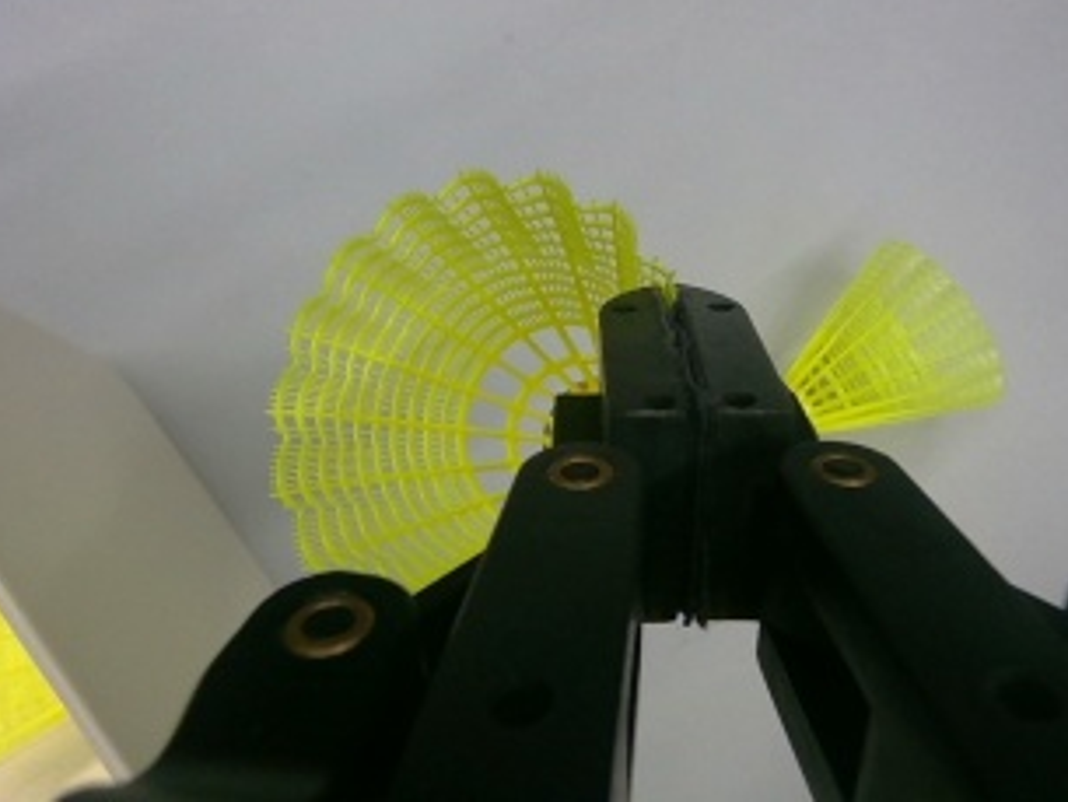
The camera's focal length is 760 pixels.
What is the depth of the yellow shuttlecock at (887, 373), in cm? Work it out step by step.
Actual size ≈ 5.7 cm
Endpoints: (832, 429), (964, 298)
Size in pixels = √((964 - 832)² + (429 - 298)²) = 186 px
Distance = focal length · actual size / size in pixels = 760 · 5.7 / 186 = 23.3 cm
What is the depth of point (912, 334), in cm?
23.6
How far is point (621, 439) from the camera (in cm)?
8.9
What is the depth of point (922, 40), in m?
0.315
